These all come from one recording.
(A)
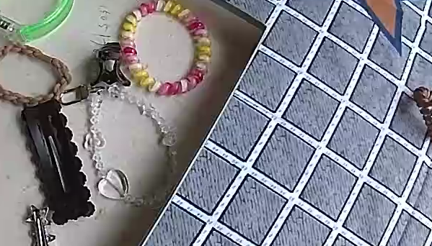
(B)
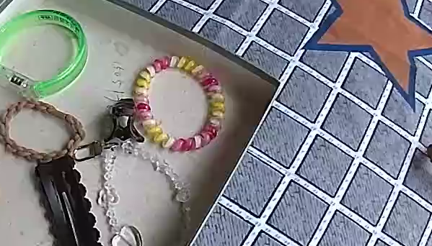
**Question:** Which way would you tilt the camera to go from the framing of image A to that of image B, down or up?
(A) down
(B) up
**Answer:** B

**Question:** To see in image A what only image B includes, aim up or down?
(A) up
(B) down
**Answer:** A

